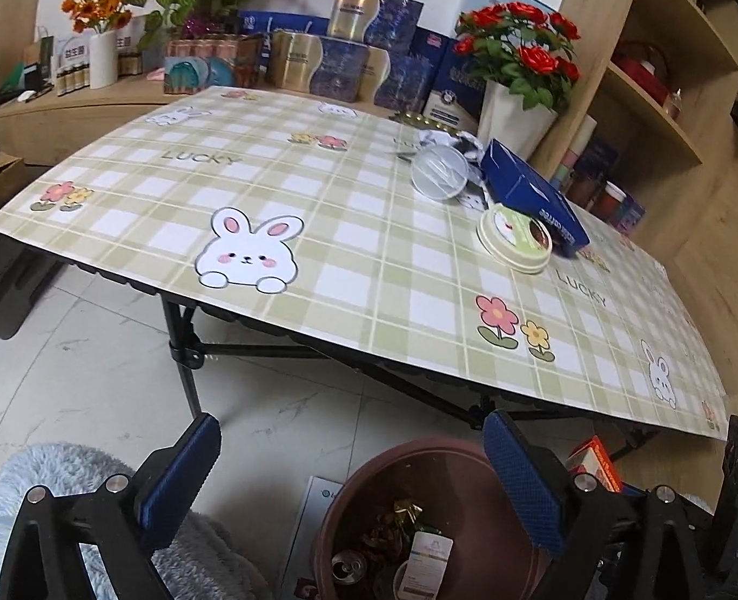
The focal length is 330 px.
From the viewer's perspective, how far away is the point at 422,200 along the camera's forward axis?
357 mm

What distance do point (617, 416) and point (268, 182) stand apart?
1.269ft

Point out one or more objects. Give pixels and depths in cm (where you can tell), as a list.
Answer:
- green checked desk [351,241]: 26.3 cm
- blue coffee bag [530,197]: 32.0 cm
- drink can [348,567]: 33.9 cm
- white card [424,554]: 36.3 cm
- round cream paper lid [514,238]: 31.2 cm
- clear plastic lid [437,173]

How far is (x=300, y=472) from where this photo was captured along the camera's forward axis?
561 millimetres

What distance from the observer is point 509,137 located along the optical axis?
623 mm

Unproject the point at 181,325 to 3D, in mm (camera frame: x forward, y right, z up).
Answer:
(317, -201, -25)

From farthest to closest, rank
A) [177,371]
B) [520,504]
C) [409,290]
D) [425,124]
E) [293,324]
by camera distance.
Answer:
[425,124] > [177,371] > [409,290] > [293,324] > [520,504]

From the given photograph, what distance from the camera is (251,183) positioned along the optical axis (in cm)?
28.7

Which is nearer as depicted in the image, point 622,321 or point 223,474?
point 622,321

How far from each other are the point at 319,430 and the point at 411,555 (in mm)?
334

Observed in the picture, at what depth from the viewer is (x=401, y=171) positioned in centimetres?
40.1

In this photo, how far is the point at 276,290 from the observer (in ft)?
0.674

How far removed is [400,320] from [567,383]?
0.483 ft

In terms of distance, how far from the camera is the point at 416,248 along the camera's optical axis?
282 mm

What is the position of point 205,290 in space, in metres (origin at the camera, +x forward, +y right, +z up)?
(0.187, -0.101, 0.007)

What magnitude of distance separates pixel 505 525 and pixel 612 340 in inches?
10.12

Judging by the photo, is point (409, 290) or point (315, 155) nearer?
point (409, 290)

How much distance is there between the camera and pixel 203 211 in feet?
0.789
